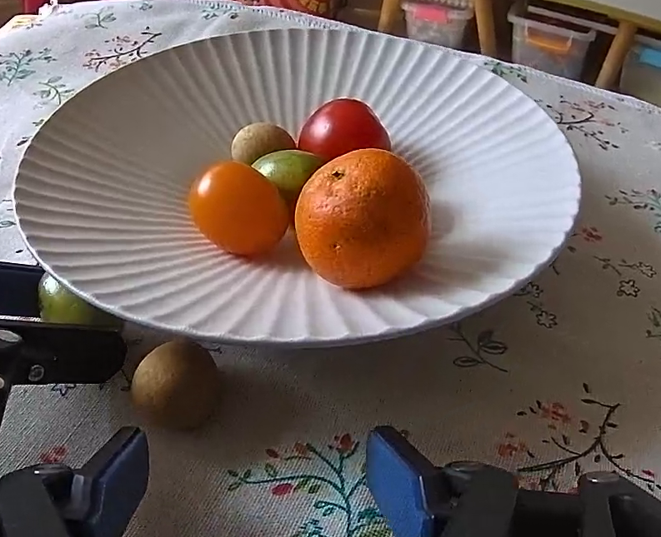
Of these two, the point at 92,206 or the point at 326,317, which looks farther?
the point at 92,206

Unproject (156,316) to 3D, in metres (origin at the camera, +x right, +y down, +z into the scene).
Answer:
(-0.044, 0.012, 0.153)

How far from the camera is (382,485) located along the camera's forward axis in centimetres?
11.2

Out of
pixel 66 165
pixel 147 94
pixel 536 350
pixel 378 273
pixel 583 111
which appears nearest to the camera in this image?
pixel 378 273

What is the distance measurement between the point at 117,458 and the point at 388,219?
9.8cm

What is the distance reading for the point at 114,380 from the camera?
184mm

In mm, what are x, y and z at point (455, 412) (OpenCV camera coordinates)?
(37, 42, 177)

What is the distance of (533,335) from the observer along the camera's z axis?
204 mm

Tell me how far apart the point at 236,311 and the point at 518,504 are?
10.2cm

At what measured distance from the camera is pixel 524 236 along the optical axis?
18.8cm

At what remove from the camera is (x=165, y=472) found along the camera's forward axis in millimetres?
162

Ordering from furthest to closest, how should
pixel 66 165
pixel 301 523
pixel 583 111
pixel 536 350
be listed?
pixel 583 111 → pixel 66 165 → pixel 536 350 → pixel 301 523

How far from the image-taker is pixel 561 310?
214 mm

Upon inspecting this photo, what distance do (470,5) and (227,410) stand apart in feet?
3.601

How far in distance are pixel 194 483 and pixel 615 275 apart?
176 millimetres

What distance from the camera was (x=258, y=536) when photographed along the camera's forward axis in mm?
148

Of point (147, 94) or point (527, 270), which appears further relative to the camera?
point (147, 94)

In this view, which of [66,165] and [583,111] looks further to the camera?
[583,111]

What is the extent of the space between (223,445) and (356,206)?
7.6 centimetres

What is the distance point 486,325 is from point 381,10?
1191 millimetres

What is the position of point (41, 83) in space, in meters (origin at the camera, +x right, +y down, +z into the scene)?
(-0.178, -0.119, 0.348)

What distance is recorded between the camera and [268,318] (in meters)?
0.165

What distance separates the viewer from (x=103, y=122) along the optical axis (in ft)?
0.809
